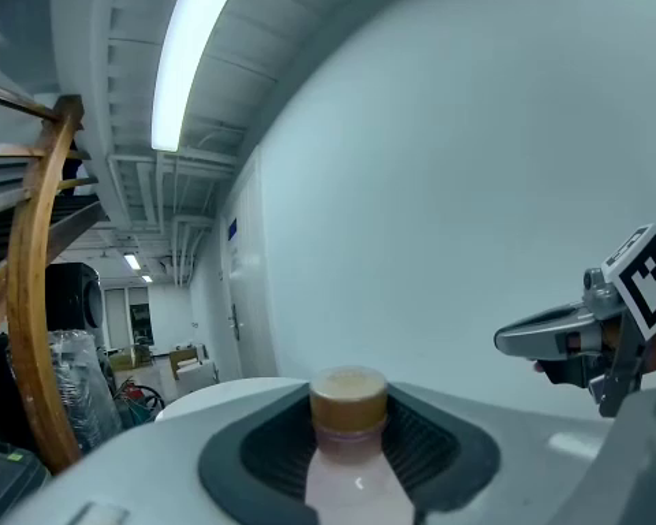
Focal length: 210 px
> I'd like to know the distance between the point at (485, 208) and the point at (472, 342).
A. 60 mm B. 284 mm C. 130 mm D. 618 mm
B
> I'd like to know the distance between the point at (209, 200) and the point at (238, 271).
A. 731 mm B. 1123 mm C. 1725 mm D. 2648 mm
B
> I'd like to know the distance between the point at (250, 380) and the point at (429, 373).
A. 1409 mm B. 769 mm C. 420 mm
B
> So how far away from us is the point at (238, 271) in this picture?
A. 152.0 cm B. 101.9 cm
A
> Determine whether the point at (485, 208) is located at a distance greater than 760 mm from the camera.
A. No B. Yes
A
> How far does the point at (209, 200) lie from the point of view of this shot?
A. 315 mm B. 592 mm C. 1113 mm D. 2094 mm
D
